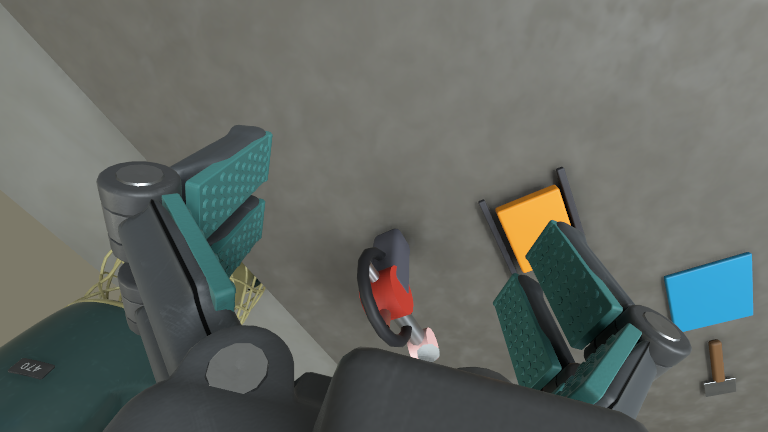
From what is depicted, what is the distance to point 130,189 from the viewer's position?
0.229 feet

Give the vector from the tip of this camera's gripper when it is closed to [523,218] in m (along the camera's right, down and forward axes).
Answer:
(0.202, -0.001, 0.337)

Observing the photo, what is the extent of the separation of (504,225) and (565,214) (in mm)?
86

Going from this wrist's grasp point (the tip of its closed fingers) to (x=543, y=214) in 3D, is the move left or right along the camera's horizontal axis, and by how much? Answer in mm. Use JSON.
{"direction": "right", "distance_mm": 229}

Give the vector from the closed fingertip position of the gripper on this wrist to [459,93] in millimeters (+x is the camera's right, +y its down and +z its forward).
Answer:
(95, -168, 286)

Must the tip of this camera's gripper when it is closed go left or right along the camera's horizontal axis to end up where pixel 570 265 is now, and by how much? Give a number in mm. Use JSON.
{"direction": "right", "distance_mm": 59}

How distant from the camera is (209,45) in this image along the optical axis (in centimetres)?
41.7

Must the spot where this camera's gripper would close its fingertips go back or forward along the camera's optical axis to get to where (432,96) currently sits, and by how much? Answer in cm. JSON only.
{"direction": "forward", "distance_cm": 29.1}

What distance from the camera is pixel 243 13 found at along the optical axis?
395 mm

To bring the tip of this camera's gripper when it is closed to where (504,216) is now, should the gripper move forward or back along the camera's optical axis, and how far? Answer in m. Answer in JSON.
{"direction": "forward", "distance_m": 0.338}

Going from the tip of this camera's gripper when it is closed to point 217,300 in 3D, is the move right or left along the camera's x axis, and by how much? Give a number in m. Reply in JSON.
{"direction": "left", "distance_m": 0.035}

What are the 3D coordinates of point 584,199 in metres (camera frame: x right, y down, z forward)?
(0.305, -0.025, 0.483)

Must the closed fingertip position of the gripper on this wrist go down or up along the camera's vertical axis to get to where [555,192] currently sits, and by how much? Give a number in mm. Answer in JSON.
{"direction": "up", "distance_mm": 38}

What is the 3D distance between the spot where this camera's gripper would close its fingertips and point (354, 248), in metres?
0.43

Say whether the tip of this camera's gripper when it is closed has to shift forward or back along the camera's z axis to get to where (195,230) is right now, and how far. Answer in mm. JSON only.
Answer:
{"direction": "back", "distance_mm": 69}

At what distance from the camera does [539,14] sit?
372mm

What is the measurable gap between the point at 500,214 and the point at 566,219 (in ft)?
0.31

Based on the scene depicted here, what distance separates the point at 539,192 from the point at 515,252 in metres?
0.10

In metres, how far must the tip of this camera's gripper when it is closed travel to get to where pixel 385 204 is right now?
0.38

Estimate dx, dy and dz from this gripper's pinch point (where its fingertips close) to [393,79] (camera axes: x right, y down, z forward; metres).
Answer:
(0.007, -0.185, 0.284)
